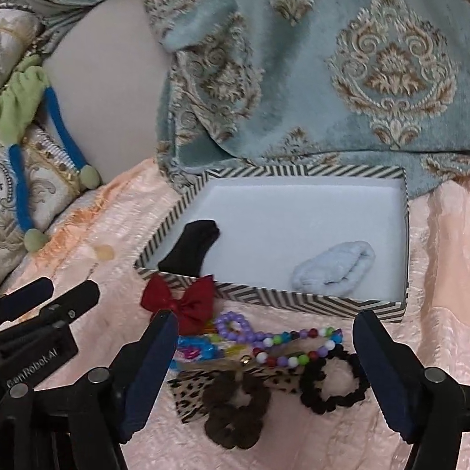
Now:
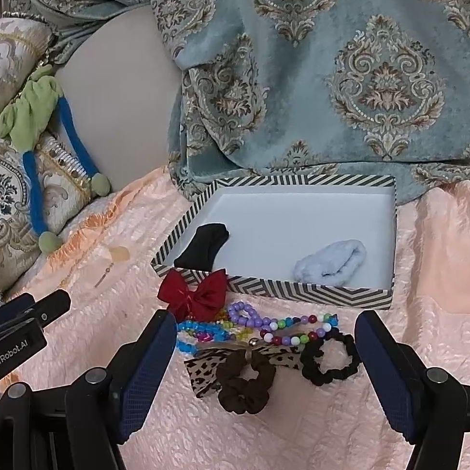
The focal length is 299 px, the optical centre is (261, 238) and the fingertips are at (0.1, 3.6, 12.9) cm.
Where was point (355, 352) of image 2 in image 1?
[362, 372]
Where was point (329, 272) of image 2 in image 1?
[332, 280]
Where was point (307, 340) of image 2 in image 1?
[307, 361]
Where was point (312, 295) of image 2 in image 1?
[313, 306]
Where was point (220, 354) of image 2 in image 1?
[207, 374]
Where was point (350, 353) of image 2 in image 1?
[356, 375]
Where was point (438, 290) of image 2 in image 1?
[456, 300]
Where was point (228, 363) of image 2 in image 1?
[216, 386]
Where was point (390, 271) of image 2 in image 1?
[403, 279]
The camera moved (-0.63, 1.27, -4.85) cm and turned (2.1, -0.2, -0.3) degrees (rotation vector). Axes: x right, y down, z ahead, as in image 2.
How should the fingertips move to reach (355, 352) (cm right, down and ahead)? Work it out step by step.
Match in image 1: (362, 372)
Lens distortion: too large to triangulate
Depth ~ 27.1 cm
Right of the camera ~ 9.4 cm
Down from the camera ~ 11.4 cm
Offset = (right, down, depth) - fingertips = (9.4, 11.4, 27.1) - (0.1, 3.6, 12.9) = (9.3, 7.8, 14.2) cm
Would the fingertips close on that exact spot? no
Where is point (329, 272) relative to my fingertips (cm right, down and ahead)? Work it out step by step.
Match in image 1: (332, 280)
Lens distortion: small
With the camera's turn undone = (332, 280) rotated by (-2.1, 0.2, 0.3) degrees = (333, 292)
Shift in y = 292 - 272 = 20 px
Pixels from centre = 292 - 238 = 54 px
Depth = (focal length * move down - pixels from centre * move ahead) / shift = (299 * 1.27 - 54 * (-4.85)) / 20 = (379.73 - (-261.9)) / 20 = 641.63 / 20 = 32.1 cm
Right of the camera ~ 7.5 cm
Down from the camera ~ 3.8 cm
Offset = (right, down, depth) - fingertips = (7.5, 3.8, 32.1) - (0.1, 3.6, 12.9) = (7.4, 0.2, 19.2) cm
Would the fingertips close on that exact spot? no
